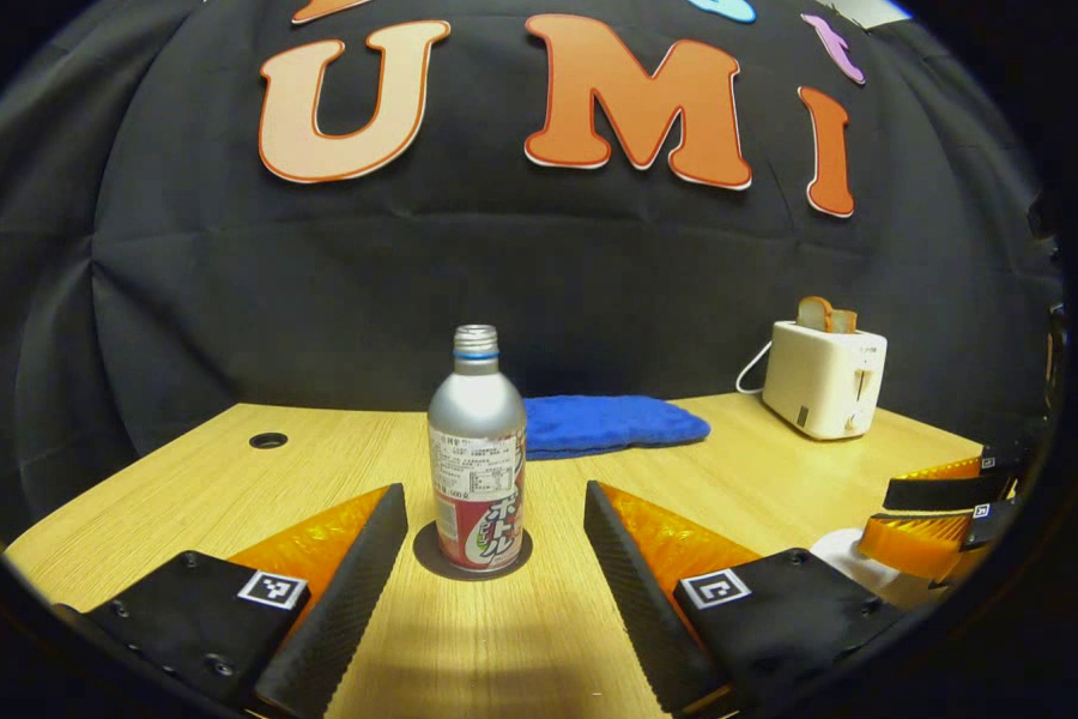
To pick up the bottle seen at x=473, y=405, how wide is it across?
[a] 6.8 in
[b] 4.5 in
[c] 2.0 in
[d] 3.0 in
[c] 2.0 in
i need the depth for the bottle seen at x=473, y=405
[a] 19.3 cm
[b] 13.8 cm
[a] 19.3 cm
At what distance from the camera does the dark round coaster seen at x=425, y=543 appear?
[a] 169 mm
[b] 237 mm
[b] 237 mm
